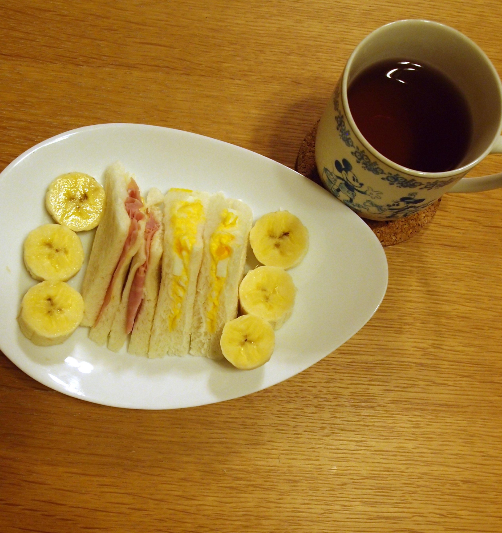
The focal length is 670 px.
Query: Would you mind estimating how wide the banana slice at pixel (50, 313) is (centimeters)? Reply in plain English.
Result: The real width of the banana slice at pixel (50, 313) is roughly 3.4 cm.
